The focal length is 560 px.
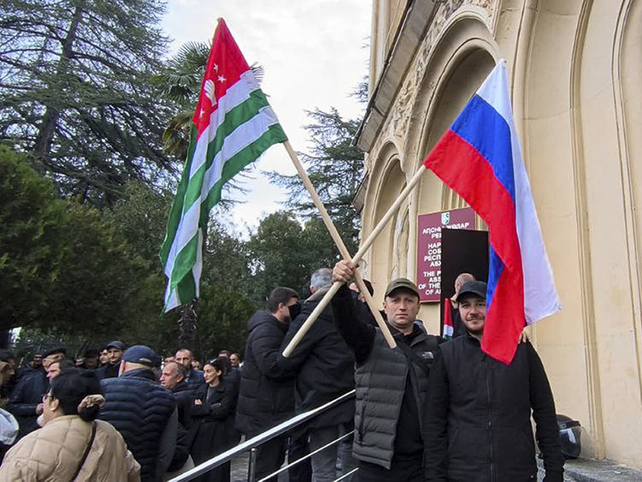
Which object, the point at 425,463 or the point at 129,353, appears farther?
the point at 129,353

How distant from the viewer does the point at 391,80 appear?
1283 cm

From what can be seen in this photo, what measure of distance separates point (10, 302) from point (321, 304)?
43.3ft

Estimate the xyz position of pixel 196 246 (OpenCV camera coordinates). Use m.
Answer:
(-0.91, 0.04, 4.12)

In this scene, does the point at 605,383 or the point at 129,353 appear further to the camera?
the point at 605,383

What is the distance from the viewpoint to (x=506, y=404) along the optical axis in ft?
9.52

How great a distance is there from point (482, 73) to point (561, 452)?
732cm

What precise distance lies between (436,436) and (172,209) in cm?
258

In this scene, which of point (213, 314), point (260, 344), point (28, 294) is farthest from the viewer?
point (213, 314)

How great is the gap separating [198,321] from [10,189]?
11.6m

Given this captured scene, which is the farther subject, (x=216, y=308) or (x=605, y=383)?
(x=216, y=308)

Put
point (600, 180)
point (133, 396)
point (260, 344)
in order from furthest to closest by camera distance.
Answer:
point (600, 180) → point (260, 344) → point (133, 396)

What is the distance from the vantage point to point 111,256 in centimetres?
1848

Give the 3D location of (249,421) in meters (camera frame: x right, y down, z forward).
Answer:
(-0.64, 1.60, 4.99)

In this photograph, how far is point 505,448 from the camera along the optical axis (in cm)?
284

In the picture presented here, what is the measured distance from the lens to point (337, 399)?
427 centimetres

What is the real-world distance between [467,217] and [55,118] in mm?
26247

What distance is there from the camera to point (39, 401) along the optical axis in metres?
6.48

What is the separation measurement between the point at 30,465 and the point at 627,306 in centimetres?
486

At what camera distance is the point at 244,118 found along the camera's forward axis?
14.2ft

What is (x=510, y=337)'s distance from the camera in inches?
118

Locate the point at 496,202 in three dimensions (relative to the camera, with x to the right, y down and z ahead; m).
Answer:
(1.11, -0.24, 3.56)

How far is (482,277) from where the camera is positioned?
621 centimetres
